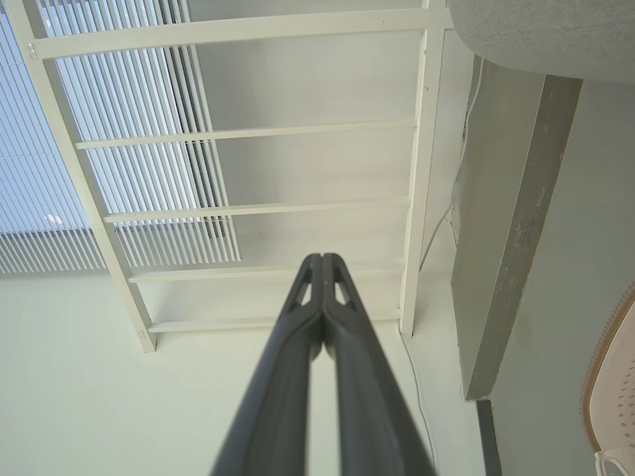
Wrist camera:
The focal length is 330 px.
1. Give the depth of pixel (378, 143) relative to the camera. (in millimetres) Return JSON.
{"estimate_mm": 1019}
2. Not the pixel distance, the real one: how far is pixel (145, 217) from pixel (45, 445)? (in millimetres) Return JSON.
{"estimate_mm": 830}
3. Would you say pixel (531, 324) lies more than 2000mm from where the camera is? Return JSON.
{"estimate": false}
